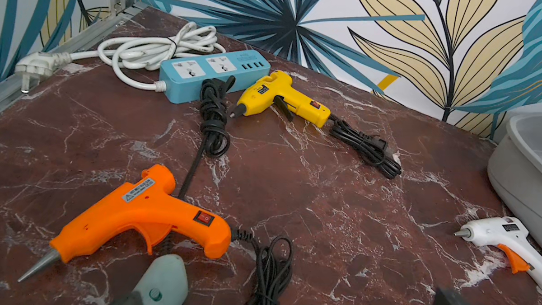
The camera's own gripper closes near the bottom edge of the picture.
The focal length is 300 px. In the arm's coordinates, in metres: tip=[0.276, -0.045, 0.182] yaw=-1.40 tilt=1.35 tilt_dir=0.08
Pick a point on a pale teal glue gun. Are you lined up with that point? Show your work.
Pale teal glue gun: pixel (159, 298)
Spot straight below the gripper: below the picture
Error right in the picture ≈ -0.039 m
Error up in the picture ≈ 0.053 m
Picture right, in the arm's axes = (cos(yaw), sin(yaw)) = (cos(-1.40), sin(-1.40)) = (0.170, -0.985)
Picture up, in the arm's axes = (-sin(yaw), cos(yaw)) = (0.985, 0.170)
Move = error right * picture right + error up * picture up = -0.039 * (0.170, -0.985) + 0.053 * (0.985, 0.170) = (0.046, 0.047) m
New position = tip + move = (0.276, -0.045) + (0.046, 0.047) = (0.322, 0.002) m
Length of the move = sqrt(0.046^2 + 0.047^2) = 0.066 m
Lined up (within 0.02 m)? 0.066 >= 0.02, so no
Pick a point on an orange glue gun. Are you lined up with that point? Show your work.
Orange glue gun: pixel (143, 212)
Spot straight below the gripper: below the picture
Error right in the picture ≈ -0.072 m
Error up in the picture ≈ 0.114 m
Picture right, in the arm's axes = (cos(yaw), sin(yaw)) = (cos(-1.40), sin(-1.40)) = (0.170, -0.985)
Picture up, in the arm's axes = (-sin(yaw), cos(yaw)) = (0.985, 0.170)
Move = error right * picture right + error up * picture up = -0.072 * (0.170, -0.985) + 0.114 * (0.985, 0.170) = (0.100, 0.090) m
New position = tip + move = (0.276, -0.045) + (0.100, 0.090) = (0.376, 0.045) m
Length of the move = sqrt(0.100^2 + 0.090^2) = 0.135 m
Lined up (within 0.02 m)? 0.135 >= 0.02, so no
